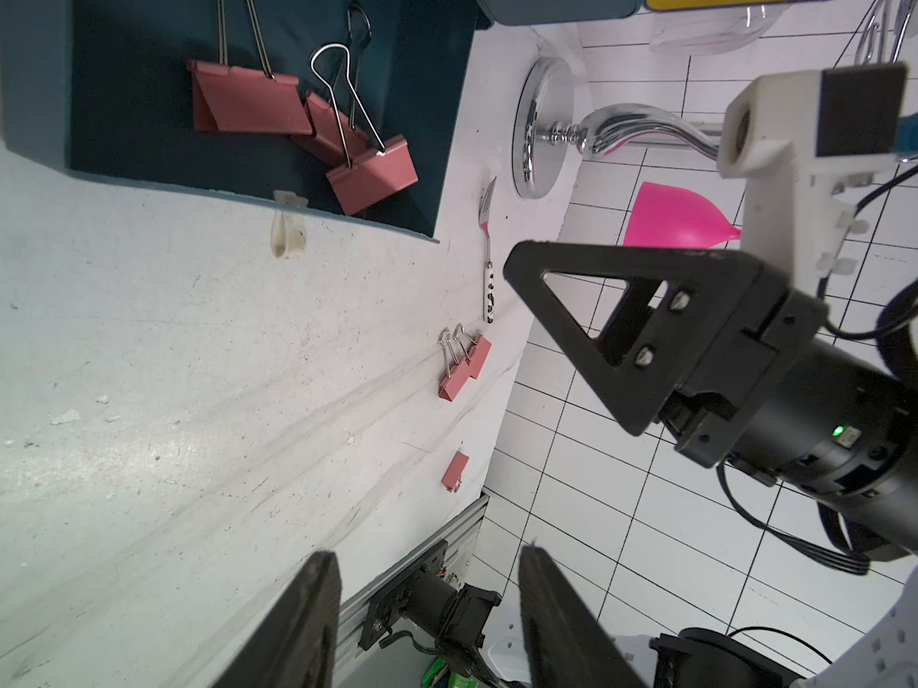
Input: Left or right of the gripper: the fork located at column 488, row 263? Reply in plain English.
Output: In this image, the fork located at column 488, row 263 sits on the gripper's right.
Input: Where along the depth axis is the fork located at column 488, row 263, counting from the camera (cm)? Reply in plain English.
Output: Seen from the camera, the fork located at column 488, row 263 lies at a depth of 48.0 centimetres.
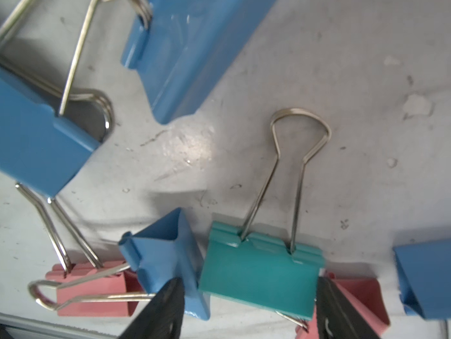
Input: Left or right of the gripper: the small blue clip located at column 170, row 257? Reply in plain English.
Output: In this image, the small blue clip located at column 170, row 257 sits on the gripper's left.
Input: Where along the depth axis is the small blue clip located at column 170, row 257, counting from the camera (cm)? Reply in plain English.
Output: Seen from the camera, the small blue clip located at column 170, row 257 lies at a depth of 8.3 centimetres.
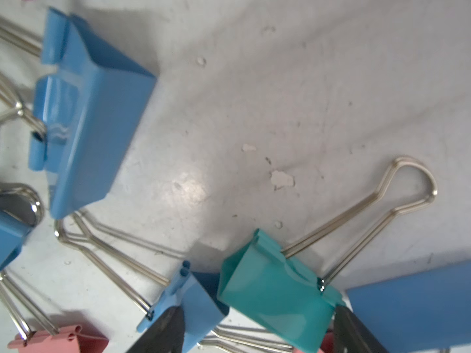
Input: Left or right of the gripper: the blue clip located at column 197, row 303? Reply in plain English.
Output: In this image, the blue clip located at column 197, row 303 sits on the gripper's left.
Input: Where along the depth axis is the teal clip located at column 275, row 295, counting from the camera (cm)? Reply in plain English.
Output: Seen from the camera, the teal clip located at column 275, row 295 lies at a depth of 8.7 centimetres.
